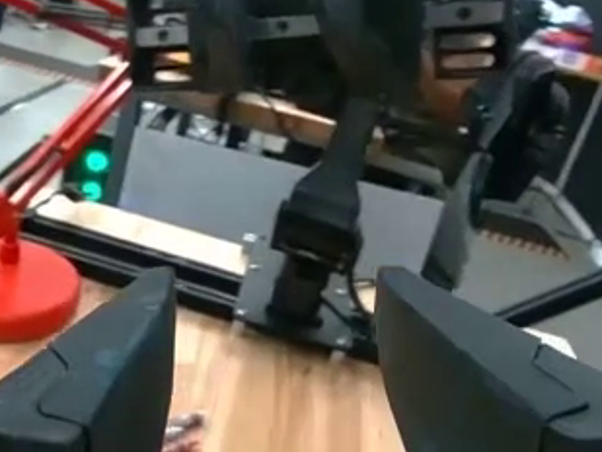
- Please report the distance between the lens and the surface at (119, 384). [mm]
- 67 mm
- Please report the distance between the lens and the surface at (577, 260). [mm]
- 3827 mm
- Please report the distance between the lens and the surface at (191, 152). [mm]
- 1642 mm
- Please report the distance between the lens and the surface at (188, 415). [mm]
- 535 mm
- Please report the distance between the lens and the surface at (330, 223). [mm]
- 627 mm
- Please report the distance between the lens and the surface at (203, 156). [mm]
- 1645 mm
